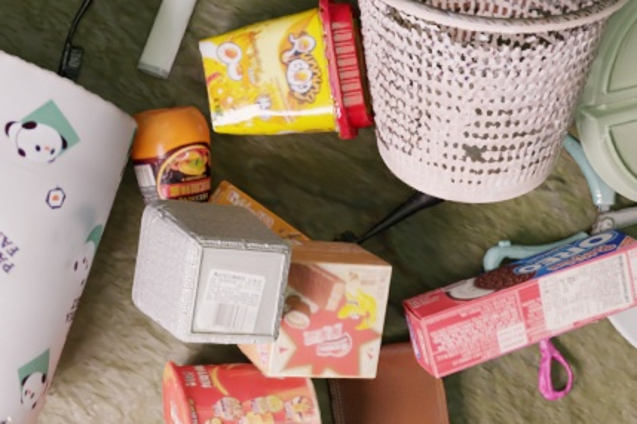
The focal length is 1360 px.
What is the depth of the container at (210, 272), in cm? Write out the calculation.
Opposite edges: (133, 273), (288, 273)
True span ≈ 11.6 cm
Span in the image = 288 − 133 = 155 px
Depth = focal length × true span / span in the image = 1360 × 11.6 / 155 = 101.8 cm
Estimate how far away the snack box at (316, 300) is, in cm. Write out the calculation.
Opposite edges: (239, 346), (380, 346)
True span ≈ 11.3 cm
Span in the image = 380 − 239 = 141 px
Depth = focal length × true span / span in the image = 1360 × 11.3 / 141 = 109.0 cm
